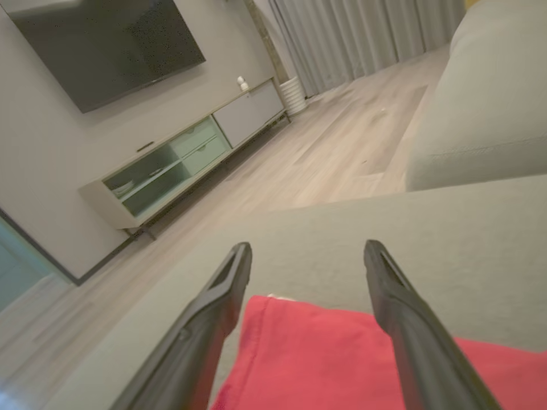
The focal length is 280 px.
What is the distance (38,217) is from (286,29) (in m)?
3.439

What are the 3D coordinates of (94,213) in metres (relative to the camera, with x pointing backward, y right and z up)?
(-2.004, -1.203, -0.060)

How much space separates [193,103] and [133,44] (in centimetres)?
61.4

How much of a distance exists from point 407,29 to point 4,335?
4351 mm

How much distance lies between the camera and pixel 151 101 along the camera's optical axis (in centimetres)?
239.4

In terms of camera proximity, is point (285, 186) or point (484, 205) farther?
point (285, 186)

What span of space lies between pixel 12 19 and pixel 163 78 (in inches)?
36.09

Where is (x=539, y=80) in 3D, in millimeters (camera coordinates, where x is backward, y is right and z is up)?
(-443, 462, 220)

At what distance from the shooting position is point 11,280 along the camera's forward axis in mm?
2253

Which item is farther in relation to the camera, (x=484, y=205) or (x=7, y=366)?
(x=7, y=366)

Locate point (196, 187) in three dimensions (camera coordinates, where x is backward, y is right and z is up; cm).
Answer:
(-269.5, -70.5, 16.1)

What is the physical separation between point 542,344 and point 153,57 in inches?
108.43

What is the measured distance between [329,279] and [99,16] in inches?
102.54

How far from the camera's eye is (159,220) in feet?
7.662

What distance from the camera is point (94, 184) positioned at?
181.7 cm

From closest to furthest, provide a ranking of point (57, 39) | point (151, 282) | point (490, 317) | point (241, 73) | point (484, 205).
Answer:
1. point (490, 317)
2. point (484, 205)
3. point (151, 282)
4. point (57, 39)
5. point (241, 73)

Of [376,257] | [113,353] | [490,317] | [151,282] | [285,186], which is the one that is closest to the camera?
[376,257]

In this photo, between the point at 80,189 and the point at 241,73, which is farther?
the point at 241,73

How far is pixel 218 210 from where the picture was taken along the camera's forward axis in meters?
1.870

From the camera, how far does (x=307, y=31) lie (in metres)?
3.616

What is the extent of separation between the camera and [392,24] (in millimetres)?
3061

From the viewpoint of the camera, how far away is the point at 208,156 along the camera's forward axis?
92.27 inches

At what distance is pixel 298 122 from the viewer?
9.903 ft
